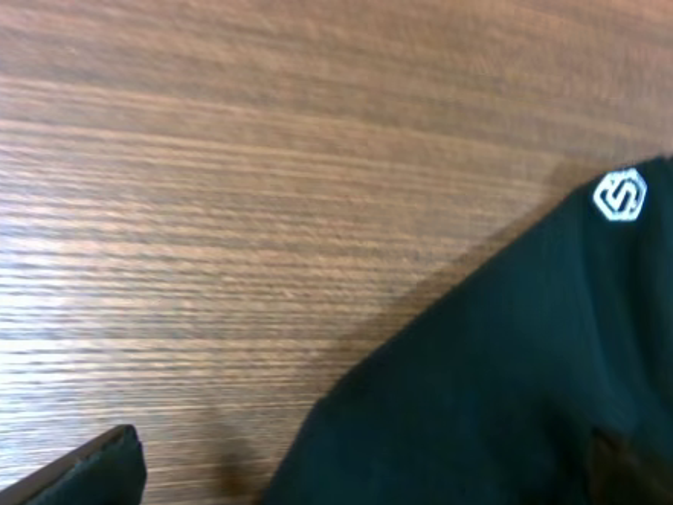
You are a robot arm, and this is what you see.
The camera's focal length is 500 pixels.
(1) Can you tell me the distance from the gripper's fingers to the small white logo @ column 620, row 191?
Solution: approximately 5.8 inches
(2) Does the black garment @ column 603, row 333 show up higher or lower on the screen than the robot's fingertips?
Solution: higher
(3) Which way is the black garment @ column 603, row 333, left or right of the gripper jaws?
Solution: right
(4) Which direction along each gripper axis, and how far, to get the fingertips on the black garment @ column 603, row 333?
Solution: right 3.4 inches, then down 1.0 inches, then forward 3.2 inches
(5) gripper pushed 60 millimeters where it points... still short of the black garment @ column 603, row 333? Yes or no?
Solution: yes
